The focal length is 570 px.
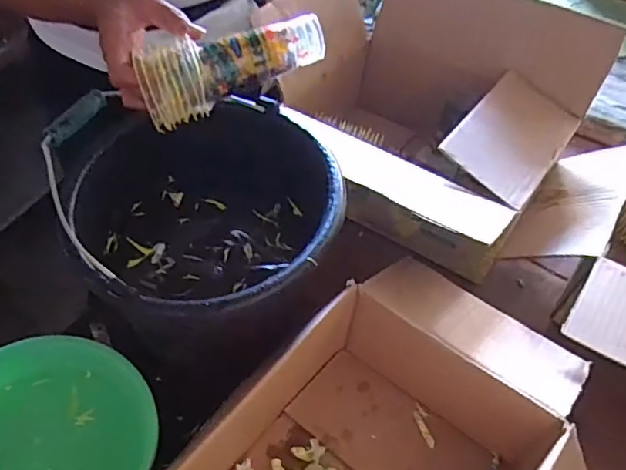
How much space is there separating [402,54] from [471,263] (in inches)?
14.06

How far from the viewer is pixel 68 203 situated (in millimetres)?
536

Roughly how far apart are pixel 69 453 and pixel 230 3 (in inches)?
23.73

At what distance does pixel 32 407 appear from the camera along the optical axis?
0.573 metres

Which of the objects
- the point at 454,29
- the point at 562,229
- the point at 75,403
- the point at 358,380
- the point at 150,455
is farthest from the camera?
the point at 454,29

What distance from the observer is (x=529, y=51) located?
0.871 meters

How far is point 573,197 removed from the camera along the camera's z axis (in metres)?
0.802

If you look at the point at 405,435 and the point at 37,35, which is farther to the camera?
the point at 37,35

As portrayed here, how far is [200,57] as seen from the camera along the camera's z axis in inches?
20.57

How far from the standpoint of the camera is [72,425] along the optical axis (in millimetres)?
569

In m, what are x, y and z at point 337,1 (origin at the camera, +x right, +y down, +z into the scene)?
(0.027, -0.328, 0.873)

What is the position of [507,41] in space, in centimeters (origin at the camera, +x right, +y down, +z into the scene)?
(26.6, -26.5, 88.4)

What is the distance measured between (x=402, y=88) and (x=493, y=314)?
0.432 m

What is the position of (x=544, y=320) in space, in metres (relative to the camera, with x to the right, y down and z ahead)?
(0.287, 0.113, 0.754)

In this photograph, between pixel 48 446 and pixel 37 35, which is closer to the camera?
pixel 48 446

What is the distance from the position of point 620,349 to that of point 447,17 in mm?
540

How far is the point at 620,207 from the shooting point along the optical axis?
0.736m

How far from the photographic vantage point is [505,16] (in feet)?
2.887

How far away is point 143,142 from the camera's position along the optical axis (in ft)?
2.126

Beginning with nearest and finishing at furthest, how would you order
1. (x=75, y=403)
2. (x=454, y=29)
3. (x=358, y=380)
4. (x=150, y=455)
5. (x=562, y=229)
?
(x=150, y=455) < (x=75, y=403) < (x=358, y=380) < (x=562, y=229) < (x=454, y=29)

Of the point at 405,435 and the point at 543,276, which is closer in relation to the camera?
the point at 405,435

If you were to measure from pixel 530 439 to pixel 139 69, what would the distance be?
53.6cm

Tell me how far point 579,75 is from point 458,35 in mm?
177
